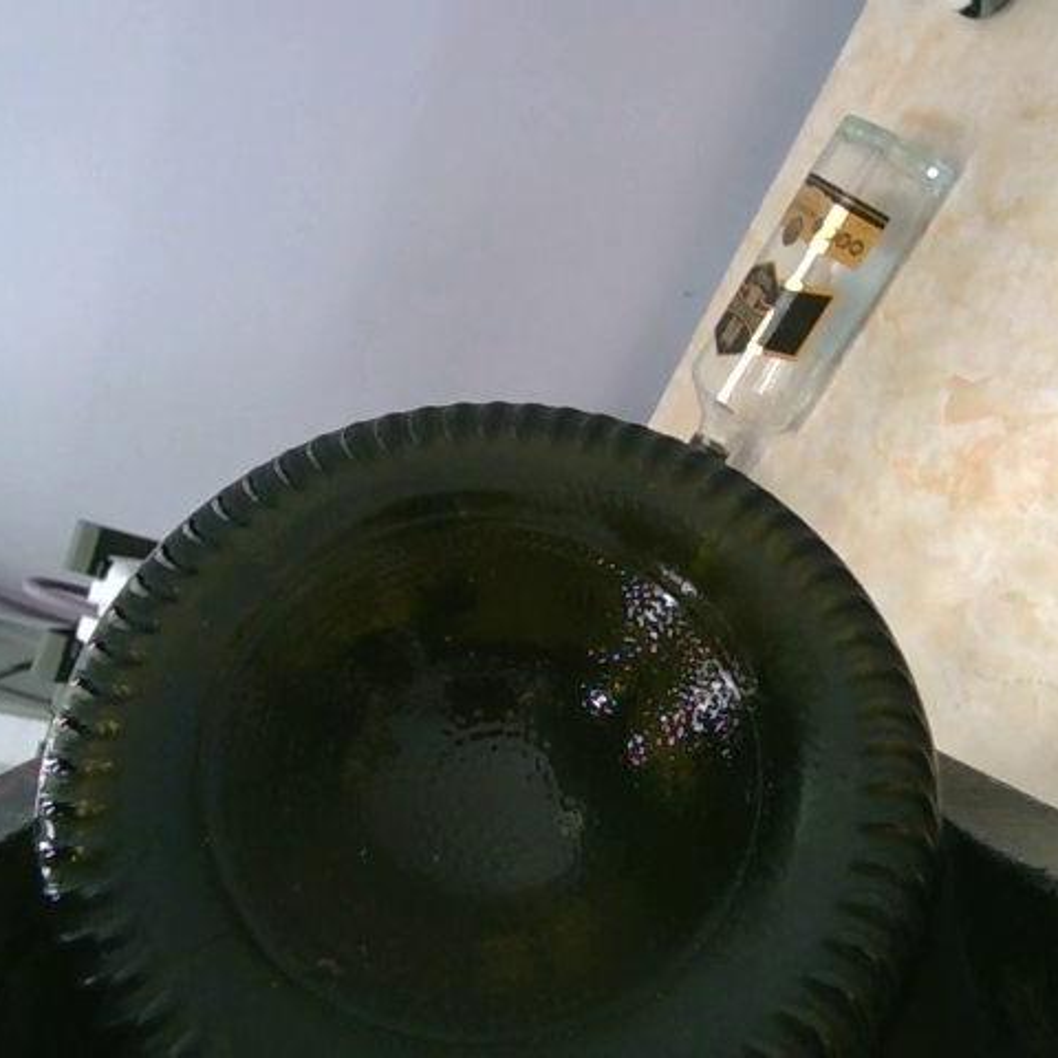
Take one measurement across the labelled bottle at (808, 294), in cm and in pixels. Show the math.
Actual size ≈ 8.1 cm
Endpoints: (755, 260), (860, 328)
Size in pixels = √((860 − 755)² + (328 − 260)²) = 125 px
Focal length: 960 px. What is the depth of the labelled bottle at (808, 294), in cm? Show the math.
Distance = focal length × actual size ÷ size in pixels = 960 × 8.1 ÷ 125 = 62.2 cm
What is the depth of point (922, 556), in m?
0.520
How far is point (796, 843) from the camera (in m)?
0.080
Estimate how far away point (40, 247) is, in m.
0.728
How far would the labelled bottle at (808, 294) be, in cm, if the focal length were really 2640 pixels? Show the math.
Distance = focal length × actual size ÷ size in pixels = 2640 × 8.1 ÷ 125 = 171.1 cm
